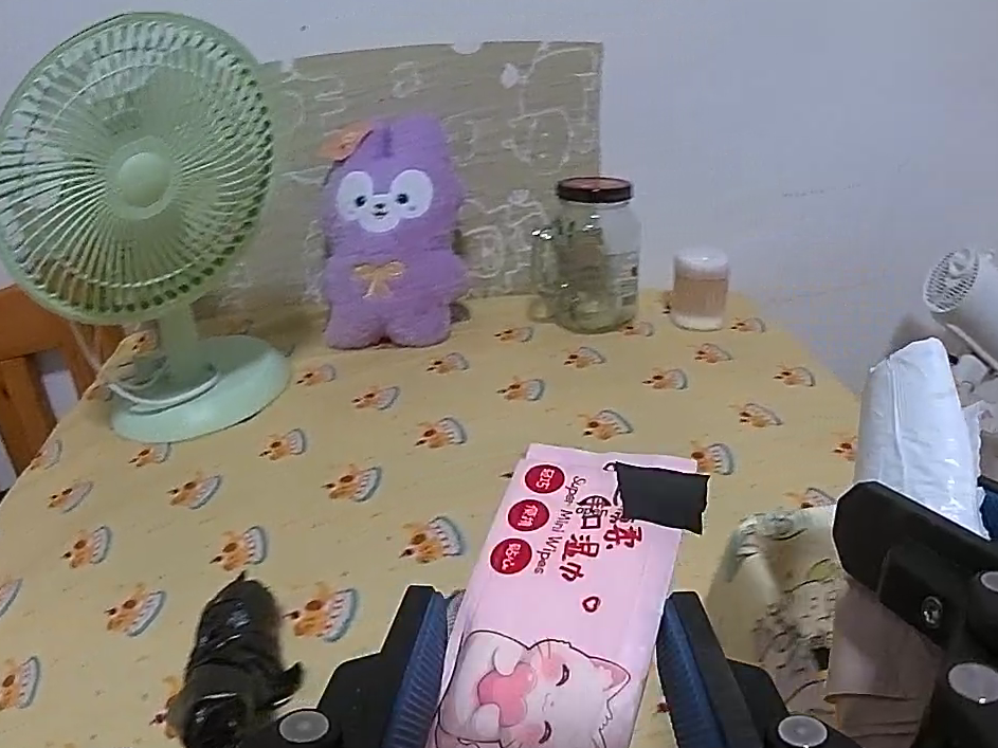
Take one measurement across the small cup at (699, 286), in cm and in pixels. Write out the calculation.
Physical span ~ 8.0 cm
Endpoints: (695, 329), (703, 249)
Span in the image = sqrt((703 - 695)**2 + (329 - 249)**2) = 80 px
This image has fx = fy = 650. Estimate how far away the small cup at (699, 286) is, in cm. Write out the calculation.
Depth = focal length * physical span / span in the image = 650 * 8.0 / 80 = 65.0 cm
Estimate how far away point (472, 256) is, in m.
0.68
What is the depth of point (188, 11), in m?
0.48
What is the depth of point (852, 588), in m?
0.12
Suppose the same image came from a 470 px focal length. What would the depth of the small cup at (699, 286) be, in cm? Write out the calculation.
Depth = focal length * physical span / span in the image = 470 * 8.0 / 80 = 47.0 cm
